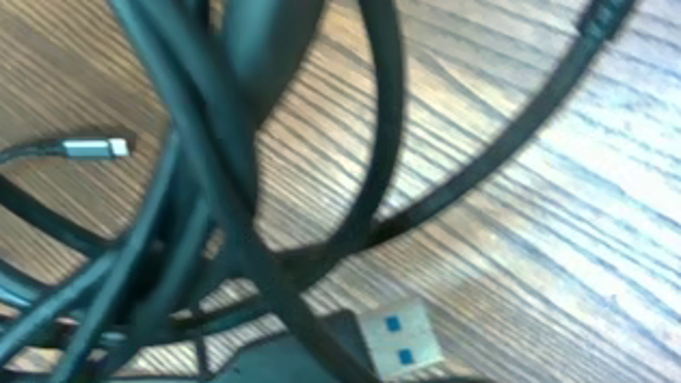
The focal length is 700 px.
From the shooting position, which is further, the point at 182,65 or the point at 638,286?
the point at 638,286

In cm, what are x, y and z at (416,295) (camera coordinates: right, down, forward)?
(2.5, 3.6, 25.5)

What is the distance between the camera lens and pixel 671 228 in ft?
0.783

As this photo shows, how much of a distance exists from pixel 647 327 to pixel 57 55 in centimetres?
24.9

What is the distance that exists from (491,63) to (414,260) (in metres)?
0.073

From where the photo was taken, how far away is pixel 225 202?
0.295 ft

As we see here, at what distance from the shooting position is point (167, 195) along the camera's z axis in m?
0.093

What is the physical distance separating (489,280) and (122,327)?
0.168 metres

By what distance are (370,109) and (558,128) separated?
62mm

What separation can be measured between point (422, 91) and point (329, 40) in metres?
0.040

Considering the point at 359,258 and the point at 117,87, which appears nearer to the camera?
the point at 359,258

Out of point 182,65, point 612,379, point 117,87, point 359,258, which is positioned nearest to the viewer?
point 182,65

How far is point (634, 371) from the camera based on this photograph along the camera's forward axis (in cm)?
23.8

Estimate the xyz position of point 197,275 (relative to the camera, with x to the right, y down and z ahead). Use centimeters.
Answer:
(-2.1, 1.2, 10.1)

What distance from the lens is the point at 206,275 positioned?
0.334 ft

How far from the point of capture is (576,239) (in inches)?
9.61

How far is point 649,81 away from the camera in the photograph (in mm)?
243

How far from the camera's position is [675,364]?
0.236 m

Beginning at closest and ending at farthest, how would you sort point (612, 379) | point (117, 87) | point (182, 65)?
point (182, 65)
point (612, 379)
point (117, 87)

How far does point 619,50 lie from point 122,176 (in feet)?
0.615

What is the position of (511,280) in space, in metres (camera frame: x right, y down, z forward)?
(0.055, 0.029, 0.248)

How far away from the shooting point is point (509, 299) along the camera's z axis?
0.813 feet

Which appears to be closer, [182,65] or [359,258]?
[182,65]
